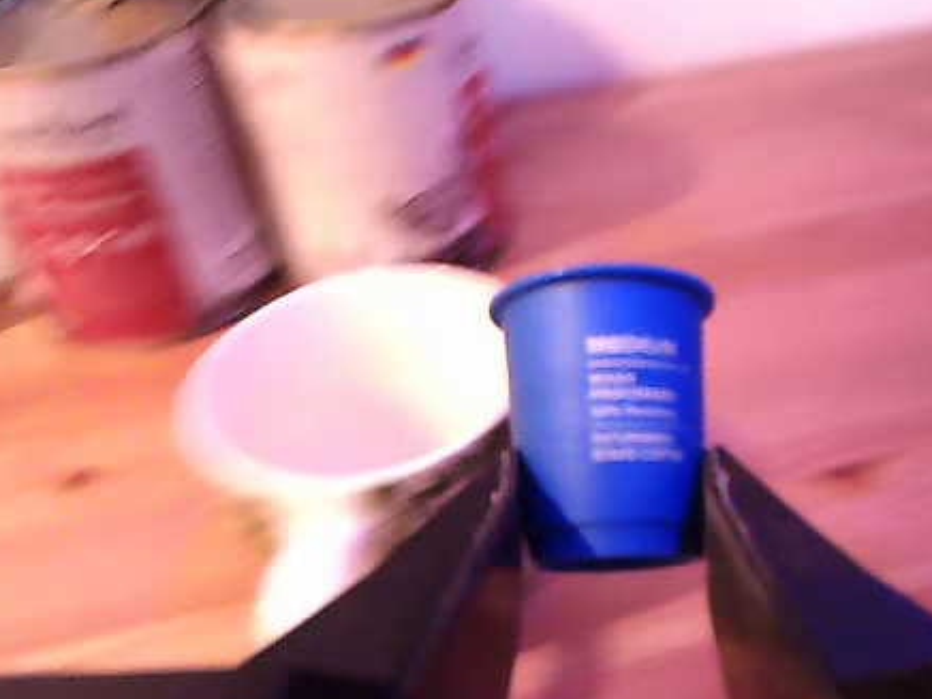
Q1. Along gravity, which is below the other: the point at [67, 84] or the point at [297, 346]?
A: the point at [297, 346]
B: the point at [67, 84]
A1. A

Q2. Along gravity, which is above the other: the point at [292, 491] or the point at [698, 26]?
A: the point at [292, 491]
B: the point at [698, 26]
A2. A

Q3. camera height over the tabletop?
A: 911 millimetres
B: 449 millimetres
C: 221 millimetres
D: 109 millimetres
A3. C

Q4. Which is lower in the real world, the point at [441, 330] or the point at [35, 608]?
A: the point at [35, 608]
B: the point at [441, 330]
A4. A

